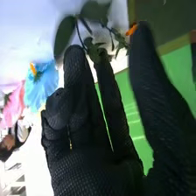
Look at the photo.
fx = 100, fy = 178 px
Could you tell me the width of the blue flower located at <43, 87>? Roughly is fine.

4 cm.

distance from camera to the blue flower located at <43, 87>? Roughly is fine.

11 cm.

